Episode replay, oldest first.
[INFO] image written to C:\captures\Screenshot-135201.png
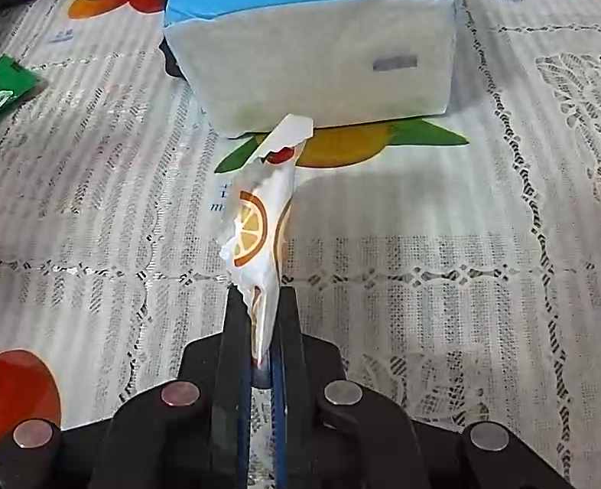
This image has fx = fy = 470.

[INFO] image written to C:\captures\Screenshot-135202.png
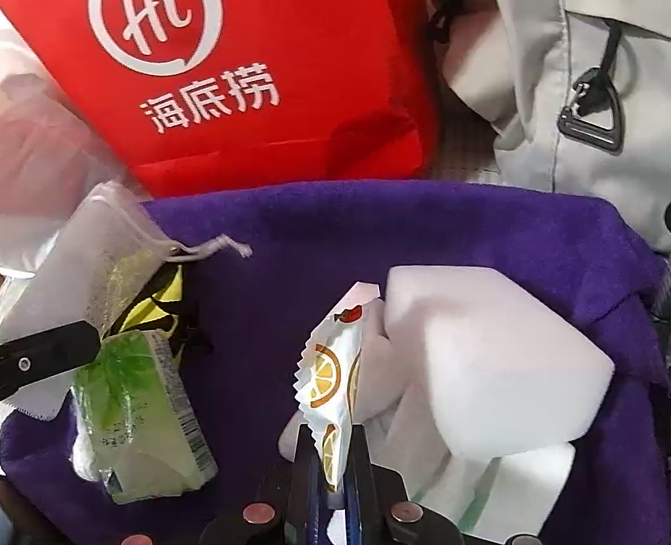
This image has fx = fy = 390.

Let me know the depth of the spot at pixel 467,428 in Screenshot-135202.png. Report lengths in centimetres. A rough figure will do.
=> 10
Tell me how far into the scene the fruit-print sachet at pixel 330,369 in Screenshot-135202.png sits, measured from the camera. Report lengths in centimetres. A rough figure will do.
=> 10
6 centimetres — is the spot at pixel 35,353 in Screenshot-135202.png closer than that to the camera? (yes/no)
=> No
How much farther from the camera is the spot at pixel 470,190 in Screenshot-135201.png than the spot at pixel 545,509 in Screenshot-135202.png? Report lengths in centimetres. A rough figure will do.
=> 6
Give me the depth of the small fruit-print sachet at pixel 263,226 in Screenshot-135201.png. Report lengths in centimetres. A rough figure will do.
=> 10
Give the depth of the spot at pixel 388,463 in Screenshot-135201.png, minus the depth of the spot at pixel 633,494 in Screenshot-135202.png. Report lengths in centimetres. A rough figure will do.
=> -2
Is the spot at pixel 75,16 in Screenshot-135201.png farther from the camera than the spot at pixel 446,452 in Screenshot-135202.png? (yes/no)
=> Yes
